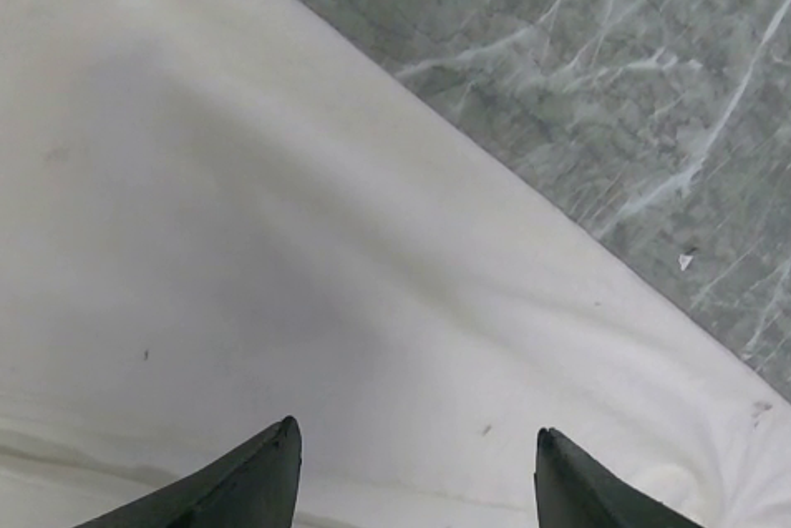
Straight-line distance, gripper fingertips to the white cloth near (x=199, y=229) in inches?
3.7
